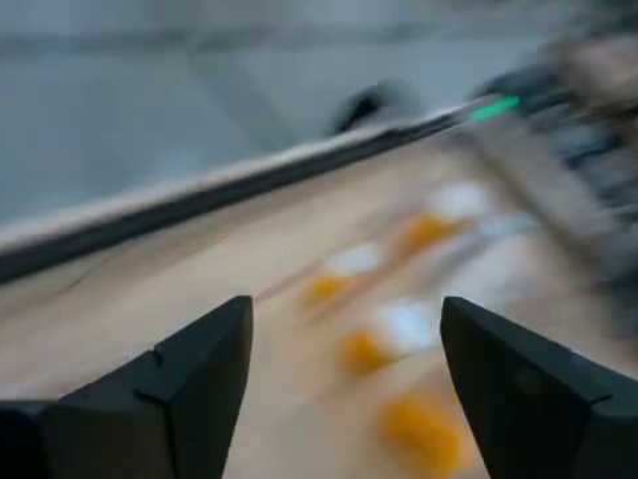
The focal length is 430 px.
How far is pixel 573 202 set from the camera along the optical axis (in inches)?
27.26

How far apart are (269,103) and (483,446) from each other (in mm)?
1947

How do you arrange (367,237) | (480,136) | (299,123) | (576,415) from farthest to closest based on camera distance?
(299,123) → (480,136) → (367,237) → (576,415)

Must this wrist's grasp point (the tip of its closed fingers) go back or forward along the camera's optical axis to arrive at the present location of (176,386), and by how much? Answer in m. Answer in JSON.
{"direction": "back", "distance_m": 0.047}

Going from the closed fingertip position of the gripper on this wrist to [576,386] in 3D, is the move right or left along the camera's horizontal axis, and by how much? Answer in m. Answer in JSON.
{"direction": "right", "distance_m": 0.028}

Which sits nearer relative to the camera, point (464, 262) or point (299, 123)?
point (464, 262)

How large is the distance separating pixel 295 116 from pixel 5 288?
1.762m

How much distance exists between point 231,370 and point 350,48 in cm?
270.3

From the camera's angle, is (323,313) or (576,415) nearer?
(576,415)

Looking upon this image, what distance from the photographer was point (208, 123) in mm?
1669

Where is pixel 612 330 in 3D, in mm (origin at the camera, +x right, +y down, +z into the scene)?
(388, 121, 566)

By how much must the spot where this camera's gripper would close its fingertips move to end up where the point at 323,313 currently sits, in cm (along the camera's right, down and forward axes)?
(-0.5, 4.5, 27.2)

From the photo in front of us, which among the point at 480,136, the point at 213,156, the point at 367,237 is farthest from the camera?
the point at 213,156

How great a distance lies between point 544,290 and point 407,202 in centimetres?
21.4

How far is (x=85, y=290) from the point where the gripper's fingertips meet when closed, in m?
0.259

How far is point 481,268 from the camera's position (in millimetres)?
518

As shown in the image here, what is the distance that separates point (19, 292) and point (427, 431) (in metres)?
0.326

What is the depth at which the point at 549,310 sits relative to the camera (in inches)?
20.86

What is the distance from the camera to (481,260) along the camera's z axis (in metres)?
0.527

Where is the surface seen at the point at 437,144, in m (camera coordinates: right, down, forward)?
(0.173, -0.139, 0.630)

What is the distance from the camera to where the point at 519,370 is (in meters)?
0.074

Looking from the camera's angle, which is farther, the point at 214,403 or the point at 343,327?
the point at 343,327

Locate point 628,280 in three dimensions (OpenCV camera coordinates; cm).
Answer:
(43.9, 5.8, 60.8)

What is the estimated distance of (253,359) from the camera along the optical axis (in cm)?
32.9

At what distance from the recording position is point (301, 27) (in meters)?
2.421

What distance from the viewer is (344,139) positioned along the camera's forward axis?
1.708 ft

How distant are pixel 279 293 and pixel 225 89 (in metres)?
1.646
